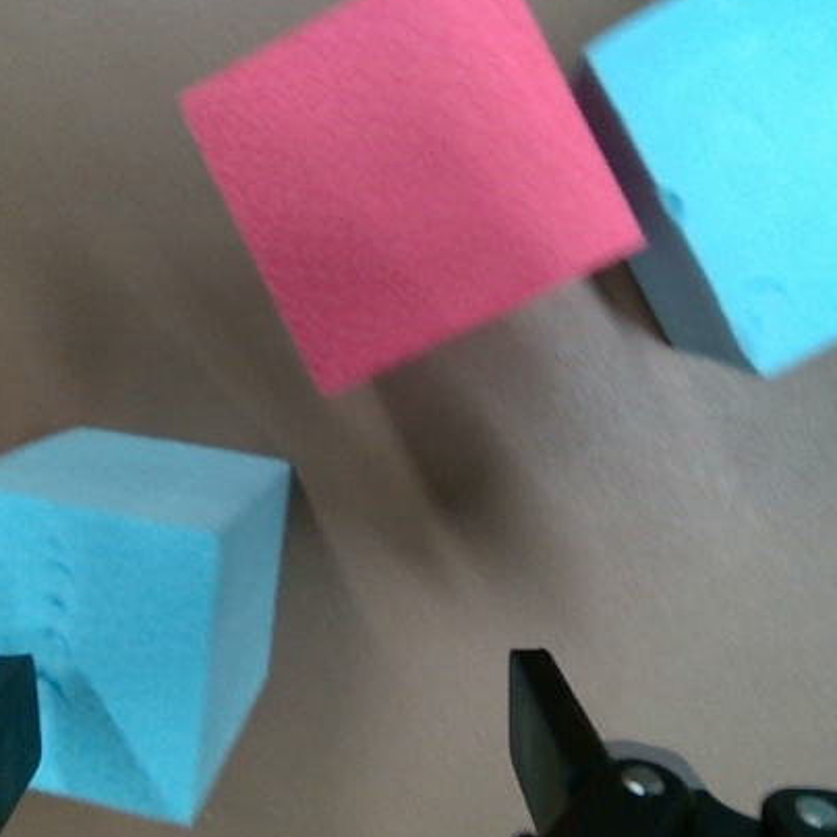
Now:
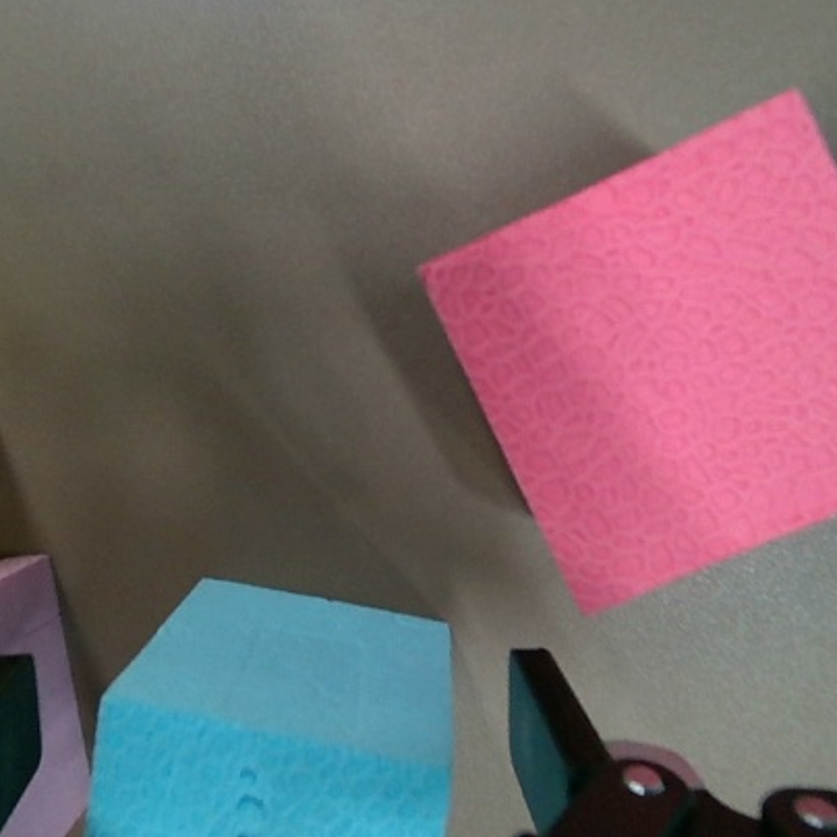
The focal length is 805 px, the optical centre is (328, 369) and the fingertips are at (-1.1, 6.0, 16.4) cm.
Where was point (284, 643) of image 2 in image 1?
[125, 465]
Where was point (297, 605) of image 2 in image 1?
[153, 446]
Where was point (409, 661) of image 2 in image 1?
[234, 479]
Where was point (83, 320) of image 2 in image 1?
out of view
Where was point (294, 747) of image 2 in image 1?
[92, 519]
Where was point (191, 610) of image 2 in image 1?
[52, 443]
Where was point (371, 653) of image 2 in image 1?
[202, 474]
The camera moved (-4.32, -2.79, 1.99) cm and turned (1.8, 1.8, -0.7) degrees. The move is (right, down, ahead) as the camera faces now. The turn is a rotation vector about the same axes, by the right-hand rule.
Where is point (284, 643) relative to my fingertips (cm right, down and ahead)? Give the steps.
Match in image 1: (125, 465)
Lens distortion: small
With the camera's turn undone = (125, 465) rotated by (-1.8, -1.8, 0.7) degrees = (96, 489)
Shift in x = 96 − 284 = -188 px
Pixels from centre = 96 − 328 = -232 px
Depth = (focal length × move right − pixels from centre × move ahead) / shift = (805 × (-4.32) − (-232) × 1.99) / (-188) = (-3477.6 − (-461.68)) / (-188) = -3015.92 / (-188) = 16.0 cm
Right of the camera = (x − centre x) × depth / focal length = (284 − 328) × 16.0 / 805 = -0.9 cm
Down from the camera = (y − centre y) × depth / focal length = (643 − 369) × 16.0 / 805 = 5.4 cm
Offset = (right, down, depth) − fingertips = (-0.9, 5.4, 16.0) − (-1.1, 6.0, 16.4) = (0.2, -0.6, -0.4) cm
If I closed now, would that point be between the fingertips? yes
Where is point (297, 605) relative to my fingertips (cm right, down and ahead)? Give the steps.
Match in image 1: (153, 446)
Lens distortion: small
With the camera's turn undone = (153, 446) rotated by (-1.8, -1.8, 0.7) degrees = (125, 470)
Shift in x = 125 − 297 = -172 px
Pixels from centre = 125 − 328 = -203 px
Depth = (focal length × move right − pixels from centre × move ahead) / shift = (805 × (-4.32) − (-203) × 1.99) / (-172) = (-3477.6 − (-403.97)) / (-172) = -3073.63 / (-172) = 17.9 cm
Right of the camera = (x − centre x) × depth / focal length = (297 − 328) × 17.9 / 805 = -0.7 cm
Down from the camera = (y − centre y) × depth / focal length = (605 − 369) × 17.9 / 805 = 5.2 cm
Offset = (right, down, depth) − fingertips = (-0.7, 5.2, 17.9) − (-1.1, 6.0, 16.4) = (0.4, -0.8, 1.5) cm
If I closed now, would that point be between the fingertips? no
